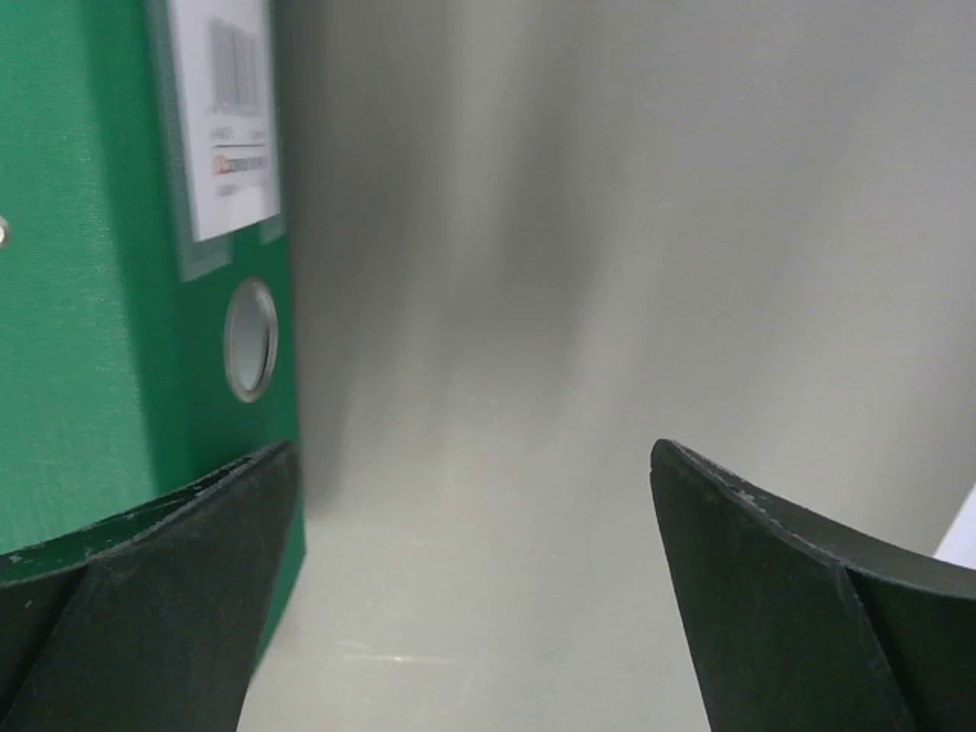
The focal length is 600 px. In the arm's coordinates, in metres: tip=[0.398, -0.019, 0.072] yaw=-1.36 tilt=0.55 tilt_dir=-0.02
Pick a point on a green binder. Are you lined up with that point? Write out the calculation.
Green binder: at (124, 407)
Going straight down, the gripper lands at: (452, 377)
Error right in the image ≈ -0.067 m
Error up in the image ≈ 0.027 m (as if seen from straight overhead; perspective puts the point's pixel below the landing spot)
Image right, in the arm's axes = (cos(yaw), sin(yaw)) = (cos(-1.36), sin(-1.36)) = (0.209, -0.978)
Image up, in the arm's axes = (-sin(yaw), cos(yaw)) = (0.978, 0.209)
Move = error right × image right + error up × image up = -0.067 × (0.209, -0.978) + 0.027 × (0.978, 0.209) = (0.012, 0.071) m
Goal = tip + move = (0.398, -0.019) + (0.012, 0.071) = (0.410, 0.052) m
Distance to move = √(0.012² + 0.071²) = 0.072 m
Lined up (within 0.02 m)? 0.072 ≥ 0.02, so no
